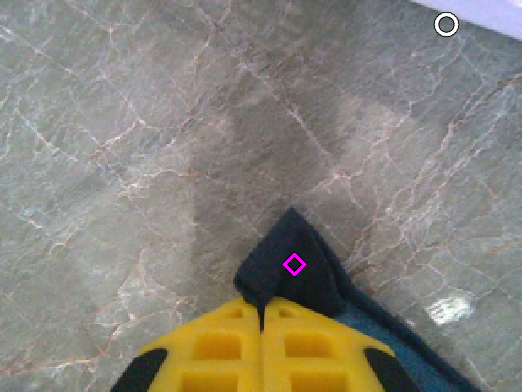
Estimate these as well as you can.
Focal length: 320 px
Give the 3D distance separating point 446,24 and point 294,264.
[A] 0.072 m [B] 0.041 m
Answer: [A]
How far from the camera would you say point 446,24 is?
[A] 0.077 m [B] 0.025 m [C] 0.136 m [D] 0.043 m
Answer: [A]
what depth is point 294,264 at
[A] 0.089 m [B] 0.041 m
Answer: [A]
